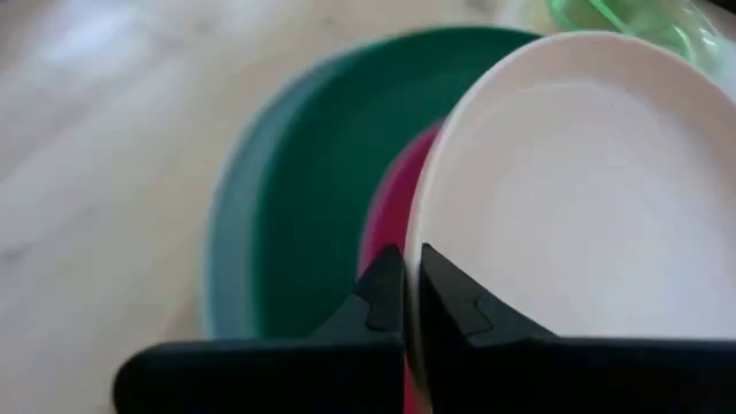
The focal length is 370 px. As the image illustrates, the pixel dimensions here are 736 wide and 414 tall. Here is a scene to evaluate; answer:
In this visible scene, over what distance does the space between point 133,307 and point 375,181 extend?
10.5 cm

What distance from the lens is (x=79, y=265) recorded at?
140 mm

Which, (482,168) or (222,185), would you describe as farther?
(222,185)

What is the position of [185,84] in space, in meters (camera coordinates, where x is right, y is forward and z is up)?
(-0.093, 0.190, 0.063)

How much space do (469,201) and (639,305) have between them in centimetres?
8.2

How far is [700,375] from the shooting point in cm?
3.5

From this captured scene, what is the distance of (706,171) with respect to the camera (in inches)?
6.28

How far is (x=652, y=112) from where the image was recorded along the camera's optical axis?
157 mm

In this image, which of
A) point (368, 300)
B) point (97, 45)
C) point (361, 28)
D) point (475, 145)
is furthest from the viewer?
point (361, 28)

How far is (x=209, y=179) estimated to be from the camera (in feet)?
0.549

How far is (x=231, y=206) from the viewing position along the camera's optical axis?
15.7 cm

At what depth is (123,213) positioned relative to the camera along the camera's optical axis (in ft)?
0.499

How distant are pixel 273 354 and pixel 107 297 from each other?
135 millimetres

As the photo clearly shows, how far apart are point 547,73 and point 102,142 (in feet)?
0.622

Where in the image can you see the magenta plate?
[385, 219]

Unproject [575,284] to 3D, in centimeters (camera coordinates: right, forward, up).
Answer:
(7.6, 13.6, -2.8)

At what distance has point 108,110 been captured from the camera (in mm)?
174

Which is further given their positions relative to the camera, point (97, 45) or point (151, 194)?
point (97, 45)
